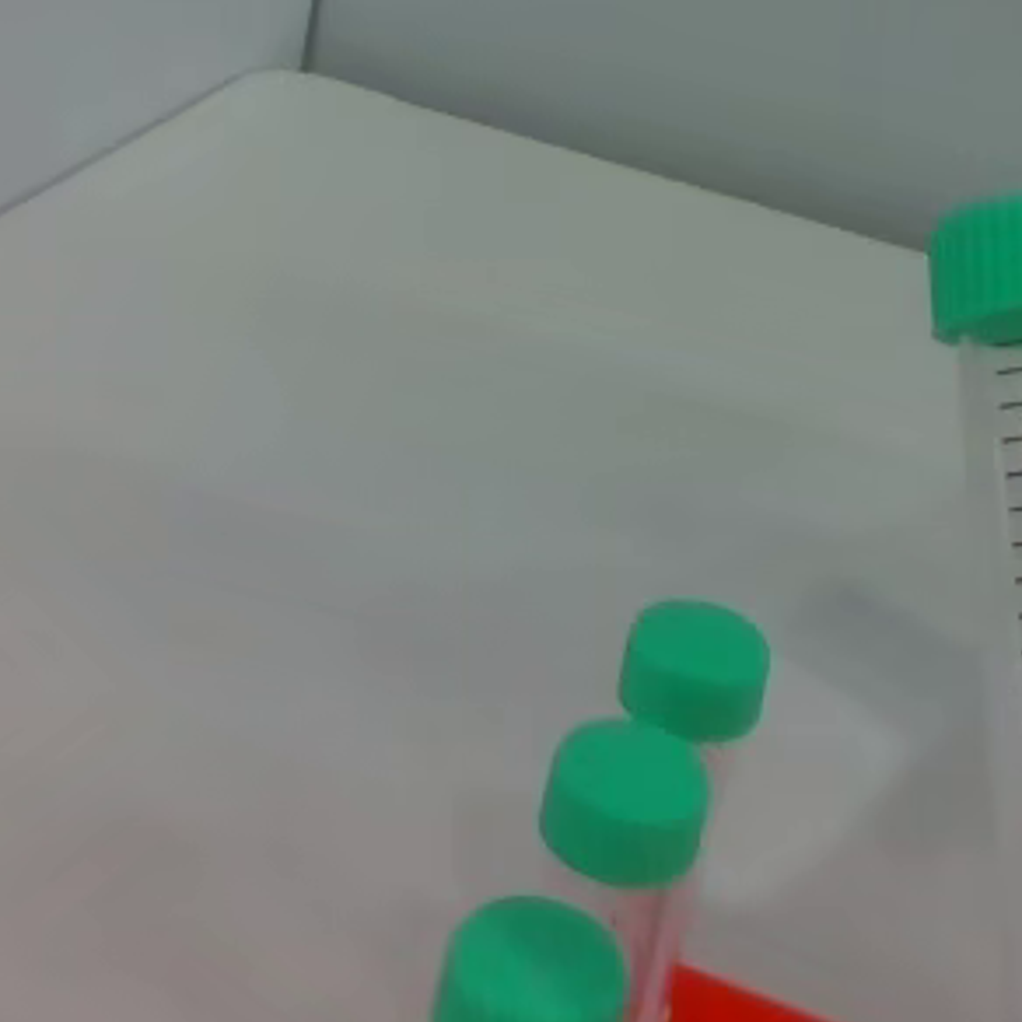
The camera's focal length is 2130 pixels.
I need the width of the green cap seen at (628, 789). 0.8 in.
